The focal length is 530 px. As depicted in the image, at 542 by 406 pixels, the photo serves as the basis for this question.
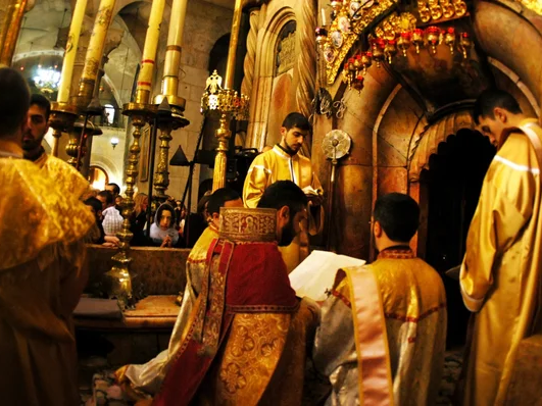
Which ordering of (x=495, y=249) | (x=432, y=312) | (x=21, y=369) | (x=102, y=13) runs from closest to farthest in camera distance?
1. (x=21, y=369)
2. (x=432, y=312)
3. (x=495, y=249)
4. (x=102, y=13)

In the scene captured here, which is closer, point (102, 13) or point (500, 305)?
point (500, 305)

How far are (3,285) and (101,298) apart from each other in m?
2.05

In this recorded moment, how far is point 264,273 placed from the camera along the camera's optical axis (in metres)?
2.45

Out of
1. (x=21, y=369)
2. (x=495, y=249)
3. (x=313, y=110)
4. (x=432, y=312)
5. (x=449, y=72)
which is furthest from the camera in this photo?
(x=313, y=110)

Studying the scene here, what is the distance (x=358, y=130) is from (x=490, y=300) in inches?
155

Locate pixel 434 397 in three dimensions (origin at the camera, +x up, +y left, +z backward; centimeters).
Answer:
(-96, -81, -259)

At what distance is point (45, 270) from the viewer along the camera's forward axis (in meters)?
2.03

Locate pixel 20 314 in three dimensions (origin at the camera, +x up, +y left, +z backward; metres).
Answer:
(-0.41, 0.92, -1.95)

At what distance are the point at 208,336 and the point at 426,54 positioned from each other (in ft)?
14.1

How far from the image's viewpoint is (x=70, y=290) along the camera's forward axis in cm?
218

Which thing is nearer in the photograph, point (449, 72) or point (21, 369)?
point (21, 369)

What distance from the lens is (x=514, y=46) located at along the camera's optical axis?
4.61 meters

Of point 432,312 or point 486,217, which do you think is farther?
point 486,217

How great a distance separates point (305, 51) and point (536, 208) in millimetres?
5659

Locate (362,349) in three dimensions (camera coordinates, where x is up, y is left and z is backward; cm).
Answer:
(-66, -42, -238)

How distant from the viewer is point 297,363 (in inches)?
99.6

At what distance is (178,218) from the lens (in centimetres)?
636

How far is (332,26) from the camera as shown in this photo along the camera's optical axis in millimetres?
6669

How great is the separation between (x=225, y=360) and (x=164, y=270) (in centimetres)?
208

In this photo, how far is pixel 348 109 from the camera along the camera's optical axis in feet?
22.3

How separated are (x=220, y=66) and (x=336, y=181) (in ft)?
31.6

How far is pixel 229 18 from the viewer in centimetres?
1492
